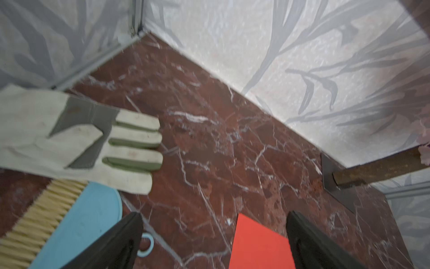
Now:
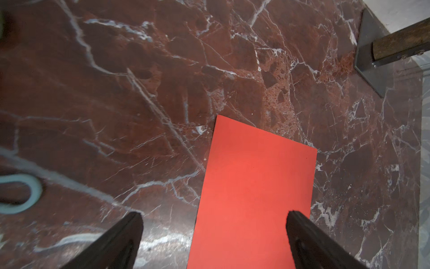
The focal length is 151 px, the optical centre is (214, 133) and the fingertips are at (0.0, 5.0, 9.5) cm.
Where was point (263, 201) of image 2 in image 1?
out of view
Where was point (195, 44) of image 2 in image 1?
[228, 172]
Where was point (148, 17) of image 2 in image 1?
[209, 159]
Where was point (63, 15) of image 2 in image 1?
[179, 159]
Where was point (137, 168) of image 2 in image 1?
[195, 241]
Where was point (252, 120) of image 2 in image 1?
[258, 219]
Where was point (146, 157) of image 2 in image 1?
[200, 235]
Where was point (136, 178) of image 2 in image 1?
[194, 248]
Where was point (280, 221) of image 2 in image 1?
out of view
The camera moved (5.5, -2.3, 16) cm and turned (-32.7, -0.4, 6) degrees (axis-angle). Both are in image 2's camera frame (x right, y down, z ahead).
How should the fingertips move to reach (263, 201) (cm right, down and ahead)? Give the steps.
Same point in image 1: out of view, so can't triangulate
Depth: about 21.0 cm
Right of the camera: about 6.9 cm
Down from the camera: about 8.9 cm
Offset = (right, down, depth) - fingertips = (6.9, 8.9, 21.0) - (0.0, 5.0, 9.5) = (6.9, 3.9, 11.5) cm
Would closing now pinch that exact spot? no
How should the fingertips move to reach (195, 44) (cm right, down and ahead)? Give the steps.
Same point in image 1: (228, 172)
Lens distortion: small, but non-square pixels can throw off triangulation
Depth: about 17.6 cm
Right of the camera: about -2.2 cm
Down from the camera: about -9.7 cm
Offset = (right, down, depth) - fingertips = (-2.2, -9.7, 17.6) - (0.0, 5.0, 9.5) = (-2.2, -14.7, 8.1) cm
Would closing now pinch that exact spot? no
